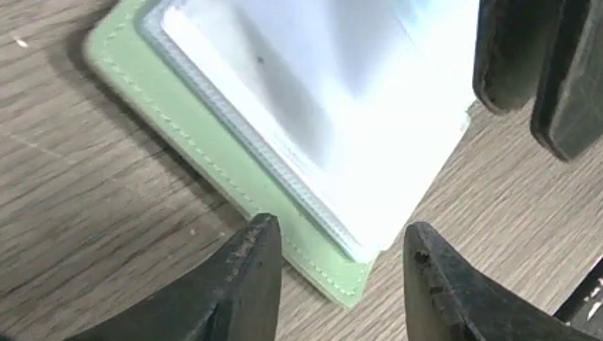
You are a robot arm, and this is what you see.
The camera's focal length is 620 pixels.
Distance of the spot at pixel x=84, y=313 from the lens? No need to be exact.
6in

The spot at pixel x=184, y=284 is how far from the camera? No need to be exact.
4in

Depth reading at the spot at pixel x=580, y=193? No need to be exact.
10in

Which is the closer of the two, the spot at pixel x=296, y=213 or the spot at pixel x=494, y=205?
the spot at pixel x=296, y=213

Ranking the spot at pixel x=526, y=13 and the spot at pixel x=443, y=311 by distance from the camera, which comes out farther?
the spot at pixel x=526, y=13

